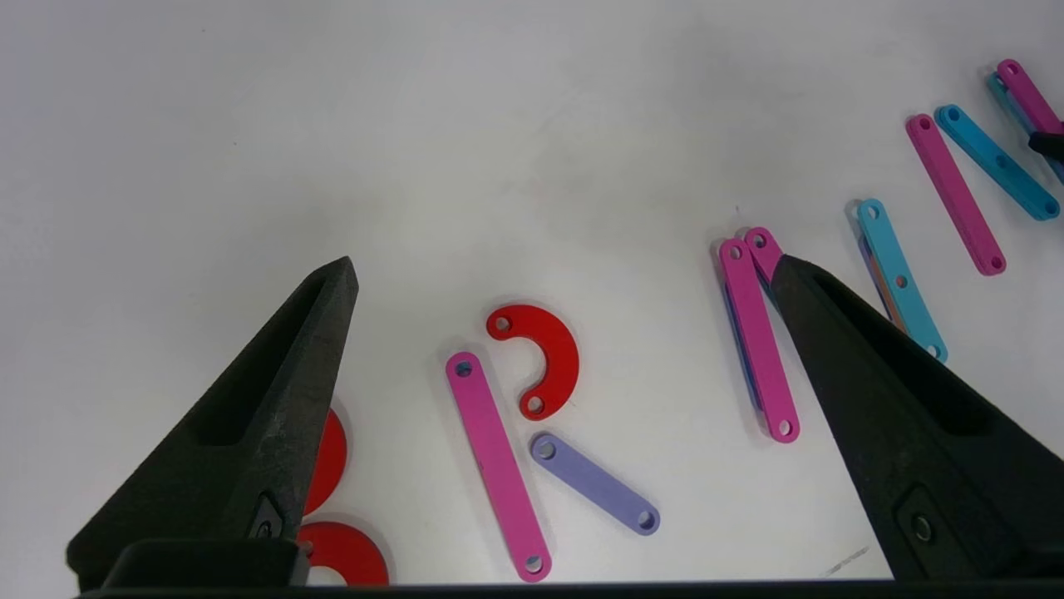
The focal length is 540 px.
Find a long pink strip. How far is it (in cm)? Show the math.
Location: (736, 260)
Edge pixels: (728, 239), (786, 442)
Size in the image = √((786 - 728)² + (442 - 239)²) = 211 px
Actual size ≈ 13.0 cm
Depth = focal length × actual size / size in the image = 540 × 13.0 / 211 = 33.3 cm
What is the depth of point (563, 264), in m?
0.330
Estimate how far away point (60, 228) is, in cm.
28.9
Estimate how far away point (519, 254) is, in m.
0.327
